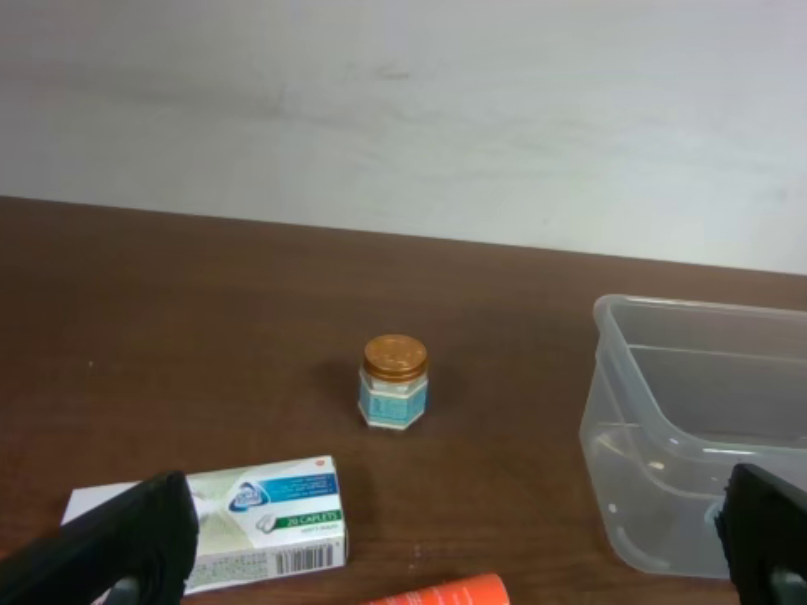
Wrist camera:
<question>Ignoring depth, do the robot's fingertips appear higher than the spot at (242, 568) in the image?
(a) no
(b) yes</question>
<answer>(b) yes</answer>
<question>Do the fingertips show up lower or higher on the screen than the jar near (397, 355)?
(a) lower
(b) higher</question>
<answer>(a) lower</answer>
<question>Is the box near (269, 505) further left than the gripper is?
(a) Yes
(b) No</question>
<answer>(a) Yes</answer>
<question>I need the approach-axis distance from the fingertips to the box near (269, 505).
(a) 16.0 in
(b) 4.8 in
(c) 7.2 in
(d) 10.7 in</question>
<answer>(b) 4.8 in</answer>
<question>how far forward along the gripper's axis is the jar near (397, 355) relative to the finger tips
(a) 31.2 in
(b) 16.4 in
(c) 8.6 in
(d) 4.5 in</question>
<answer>(c) 8.6 in</answer>
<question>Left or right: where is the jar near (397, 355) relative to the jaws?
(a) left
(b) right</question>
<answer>(a) left</answer>
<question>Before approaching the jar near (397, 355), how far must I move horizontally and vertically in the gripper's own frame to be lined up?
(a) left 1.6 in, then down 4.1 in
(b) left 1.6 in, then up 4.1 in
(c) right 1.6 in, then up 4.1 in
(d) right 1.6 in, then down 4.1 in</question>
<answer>(a) left 1.6 in, then down 4.1 in</answer>
